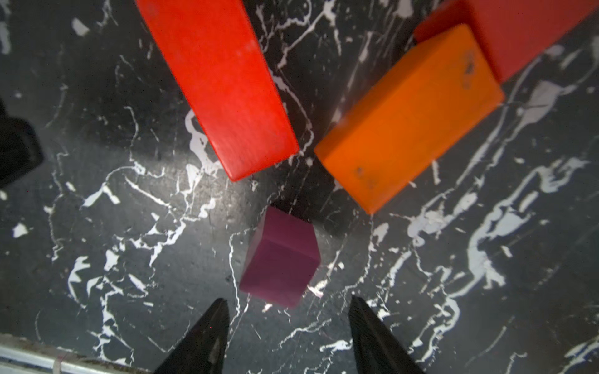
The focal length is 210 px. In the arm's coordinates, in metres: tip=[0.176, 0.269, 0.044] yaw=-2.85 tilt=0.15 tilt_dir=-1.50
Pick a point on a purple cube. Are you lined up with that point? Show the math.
Purple cube: at (281, 259)
Spot straight below the gripper: (302, 302)
Gap right in the picture ~ -0.010 m
Gap up in the picture ~ 0.023 m
Picture right, in the arm's axes = (cos(yaw), sin(yaw)) = (cos(-2.85), sin(-2.85)) = (-0.958, -0.287)
Picture up, in the arm's axes = (-sin(yaw), cos(yaw)) = (0.287, -0.958)
Move = gap right * picture right + gap up * picture up = -0.010 * (-0.958, -0.287) + 0.023 * (0.287, -0.958) = (0.016, -0.019) m
Goal = tip + move = (0.176, 0.269) + (0.016, -0.019) = (0.192, 0.250) m
Length of the move = sqrt(0.016**2 + (-0.019)**2) = 0.025 m
Lined up (within 0.02 m)? 0.025 >= 0.02, so no
